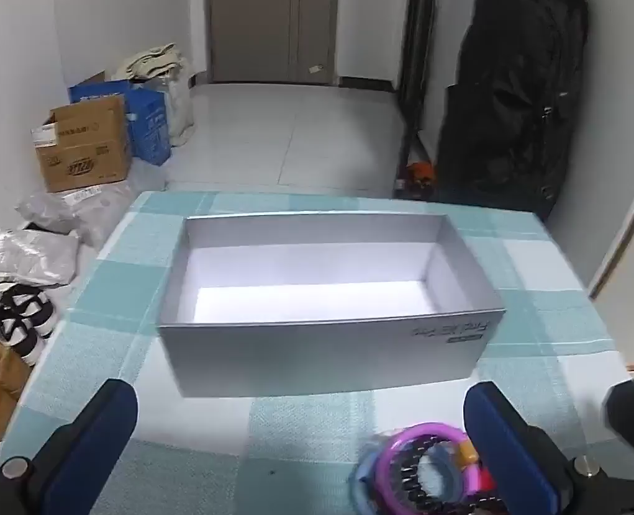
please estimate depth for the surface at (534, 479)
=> Roughly 6.1cm from the viewpoint.
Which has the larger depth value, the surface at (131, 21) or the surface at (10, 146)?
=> Looks like the surface at (131, 21).
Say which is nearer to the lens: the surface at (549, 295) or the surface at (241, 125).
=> The surface at (549, 295), by the look of it.
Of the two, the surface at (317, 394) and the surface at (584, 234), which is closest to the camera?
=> The closer one is the surface at (317, 394).
